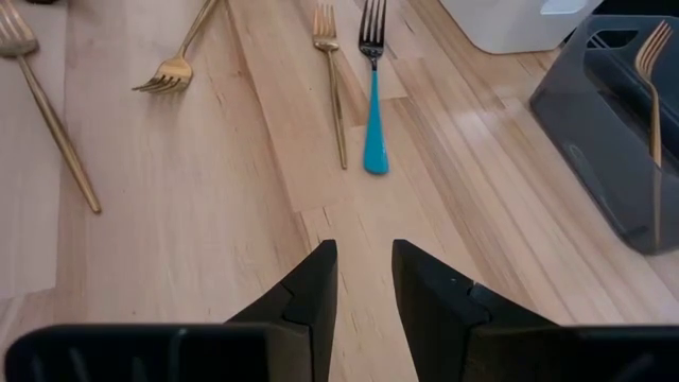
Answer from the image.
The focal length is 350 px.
Relative to where the hand is now, is the gold utensil located at (x=649, y=85) left or right? -> Right
Relative to where the hand is now, is the gold fork located at (x=331, y=85) left or right? -> Left
Relative to where the hand is now, is the blue-handled fork located at (x=372, y=90) left or right? -> Right
In gripper-forward terms, how far away is the blue-handled fork located at (x=372, y=90) from the tips in m? No need to be exact. -> ~0.22m
How much up-down offset separates the gold fork located at (x=331, y=85) from the TCP's approach line in the tool frame in m? No need to be exact. -> Up: 0.04m
What depth does the camera see the gold fork located at (x=331, y=85) at in m? No need to be exact. -> ~0.31m
Forward distance along the gripper's axis, fingertips to the gold utensil located at (x=649, y=85) in m? No need to be exact. -> ~0.23m
